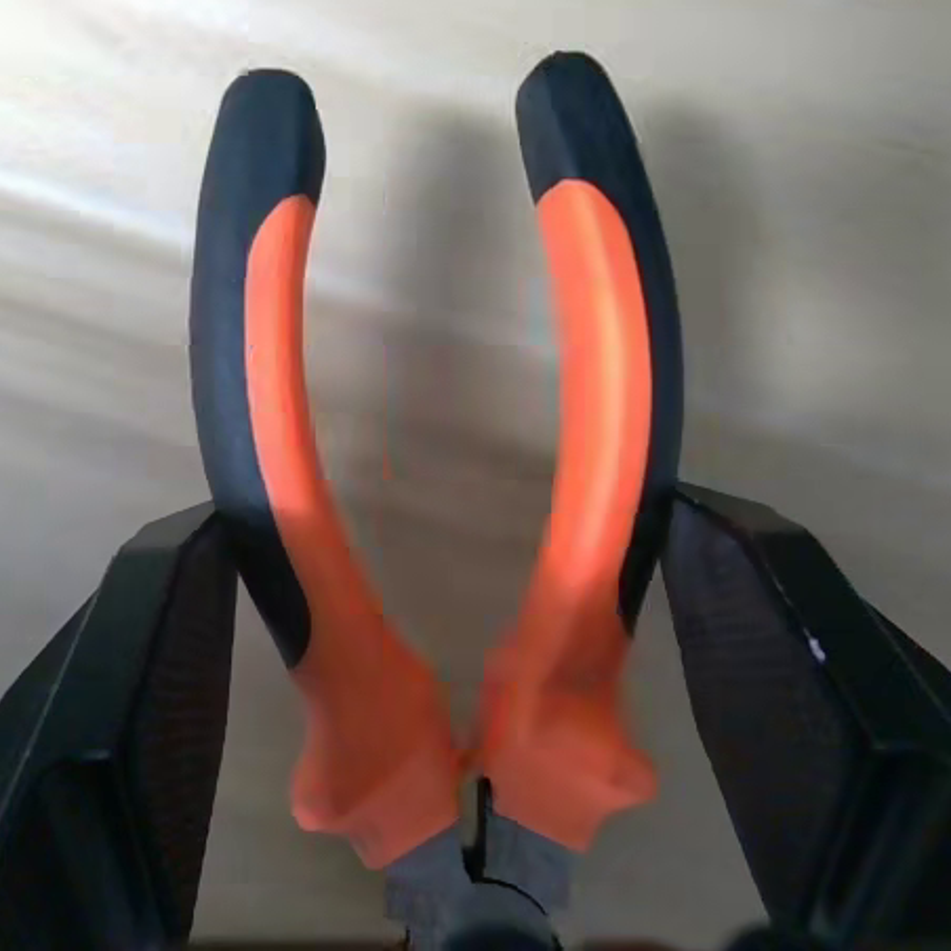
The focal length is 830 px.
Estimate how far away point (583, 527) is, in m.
0.087
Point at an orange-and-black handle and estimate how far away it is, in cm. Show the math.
Location: (375, 777)
Edge pixels: (220, 103), (384, 864)
Apparent span = √((384 − 220)² + (864 − 103)²) = 778 px
True span ≈ 8.6 cm
Distance = focal length × true span ÷ apparent span = 830 × 8.6 ÷ 778 = 9.2 cm
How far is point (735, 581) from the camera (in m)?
0.079
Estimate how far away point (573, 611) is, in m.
0.087
